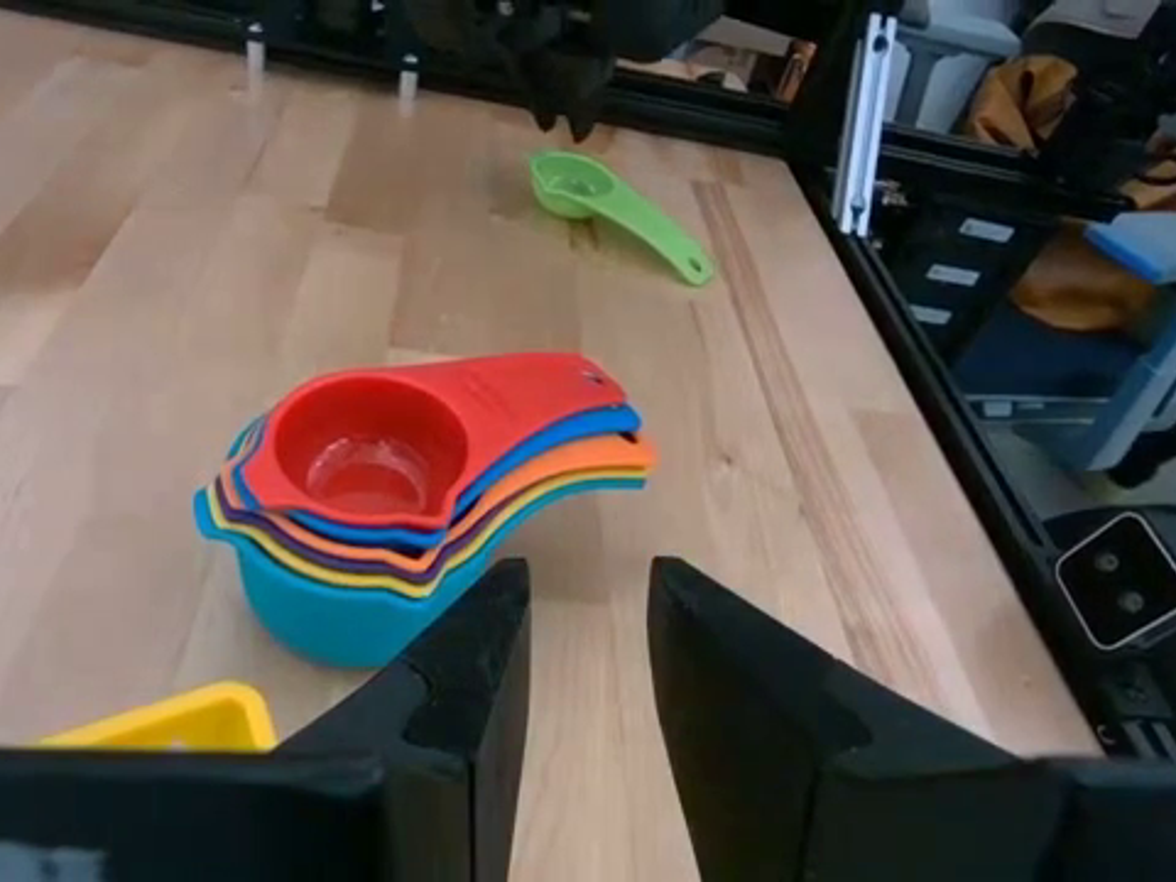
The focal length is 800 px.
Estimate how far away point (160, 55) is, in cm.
54.3
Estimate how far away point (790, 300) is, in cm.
47.5
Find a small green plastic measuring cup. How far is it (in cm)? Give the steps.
Location: (579, 187)
Edges: (531, 164), (703, 252)
Size in pixels = sqrt((703 - 531)^2 + (252 - 164)^2) = 193 px
Physical size ≈ 11.9 cm
Depth = focal length * physical size / size in pixels = 800 * 11.9 / 193 = 49.3 cm
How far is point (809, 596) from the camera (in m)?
0.31
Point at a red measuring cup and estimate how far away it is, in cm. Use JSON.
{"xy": [388, 437], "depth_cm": 25.9}
